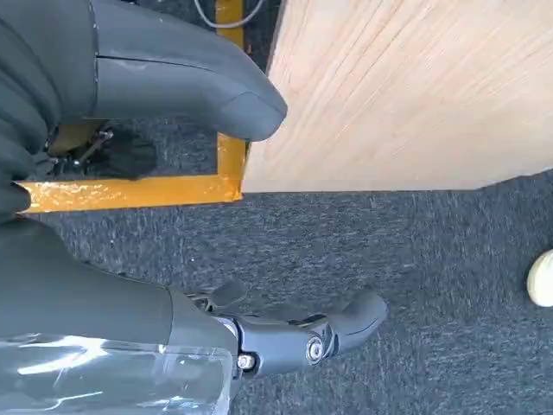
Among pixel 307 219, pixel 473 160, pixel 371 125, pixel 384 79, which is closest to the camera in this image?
pixel 384 79

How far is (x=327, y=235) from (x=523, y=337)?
523 mm

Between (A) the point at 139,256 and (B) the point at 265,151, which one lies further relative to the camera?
(A) the point at 139,256

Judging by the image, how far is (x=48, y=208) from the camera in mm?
762

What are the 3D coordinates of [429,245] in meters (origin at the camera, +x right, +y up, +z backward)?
(0.354, -0.087, -0.851)

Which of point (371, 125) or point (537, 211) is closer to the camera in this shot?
point (371, 125)

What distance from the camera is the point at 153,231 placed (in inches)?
30.77

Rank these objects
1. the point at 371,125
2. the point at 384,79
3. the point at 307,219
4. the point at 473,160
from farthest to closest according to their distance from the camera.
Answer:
the point at 307,219 → the point at 473,160 → the point at 371,125 → the point at 384,79

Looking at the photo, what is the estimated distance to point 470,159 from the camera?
625 millimetres

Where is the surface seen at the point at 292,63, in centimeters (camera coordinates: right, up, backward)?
(1.4, 12.1, -31.4)

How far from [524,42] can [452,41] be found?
60 mm

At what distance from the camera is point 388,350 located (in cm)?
79.9

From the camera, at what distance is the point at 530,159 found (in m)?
0.636

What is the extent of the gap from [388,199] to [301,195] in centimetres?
20.3

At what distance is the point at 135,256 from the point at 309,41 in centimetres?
61.9

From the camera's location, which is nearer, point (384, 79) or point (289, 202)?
point (384, 79)

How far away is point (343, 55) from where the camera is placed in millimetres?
304

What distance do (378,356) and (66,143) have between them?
28.93 inches

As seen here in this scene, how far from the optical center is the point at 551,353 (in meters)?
0.852

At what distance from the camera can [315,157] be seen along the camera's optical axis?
58.8 centimetres

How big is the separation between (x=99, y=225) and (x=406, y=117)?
630 millimetres

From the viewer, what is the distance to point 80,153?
0.684 meters

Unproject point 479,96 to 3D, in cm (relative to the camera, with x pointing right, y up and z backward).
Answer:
(21.4, 11.7, -38.6)
